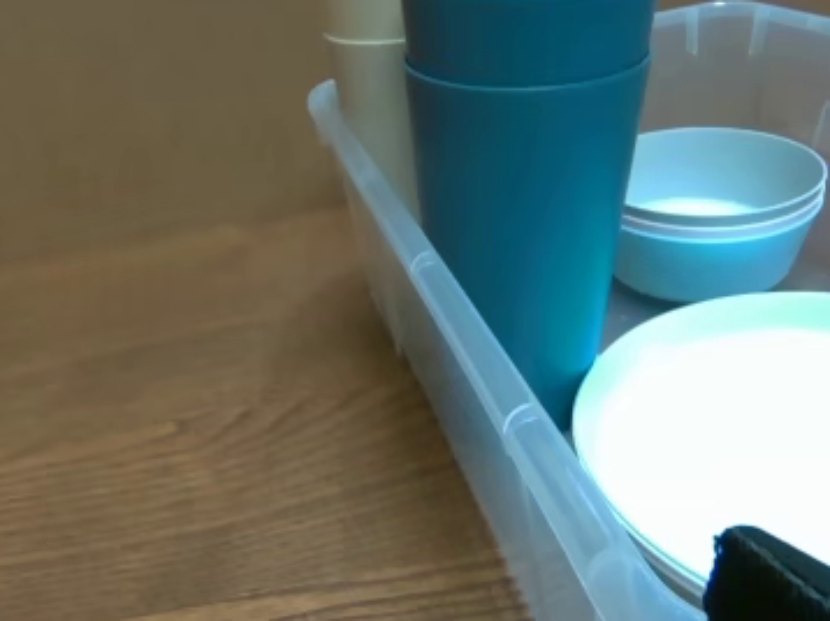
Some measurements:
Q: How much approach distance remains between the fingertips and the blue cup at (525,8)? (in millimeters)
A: 170
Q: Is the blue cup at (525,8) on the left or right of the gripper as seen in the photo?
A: right
